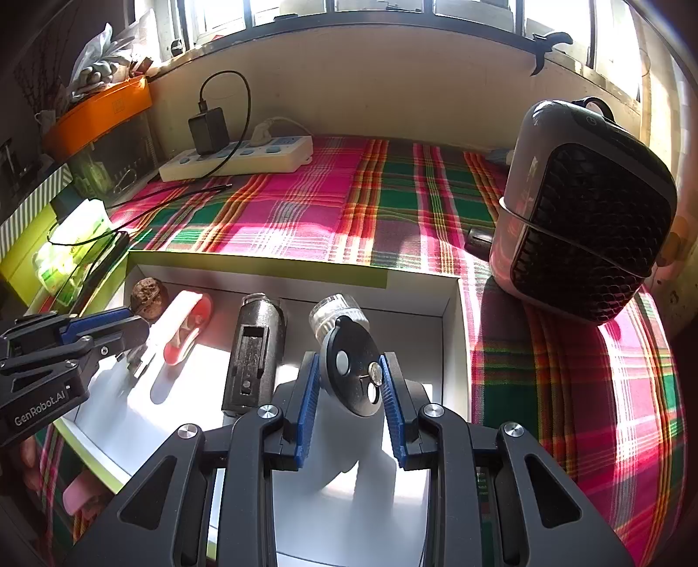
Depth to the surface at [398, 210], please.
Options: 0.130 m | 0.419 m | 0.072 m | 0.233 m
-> 0.233 m
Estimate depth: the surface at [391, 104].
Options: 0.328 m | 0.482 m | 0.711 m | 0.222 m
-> 0.328 m
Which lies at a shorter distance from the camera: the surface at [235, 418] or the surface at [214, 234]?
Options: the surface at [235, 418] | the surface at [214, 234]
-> the surface at [235, 418]
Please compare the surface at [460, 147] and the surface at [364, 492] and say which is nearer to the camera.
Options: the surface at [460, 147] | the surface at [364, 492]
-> the surface at [364, 492]
